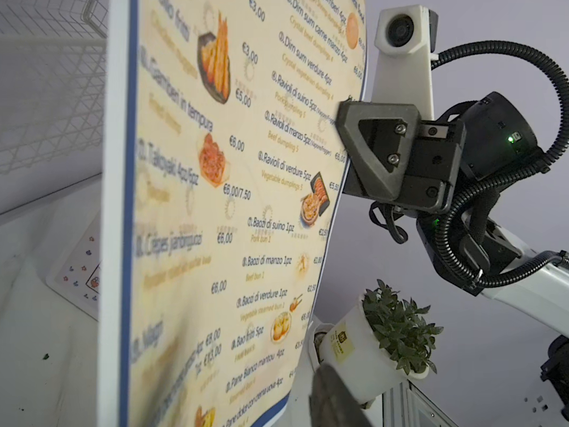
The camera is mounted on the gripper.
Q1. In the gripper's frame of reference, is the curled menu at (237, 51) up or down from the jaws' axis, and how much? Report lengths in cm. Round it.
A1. The gripper should go 7 centimeters up.

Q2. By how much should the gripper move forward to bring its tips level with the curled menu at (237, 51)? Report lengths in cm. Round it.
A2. That'd be 7 centimeters.

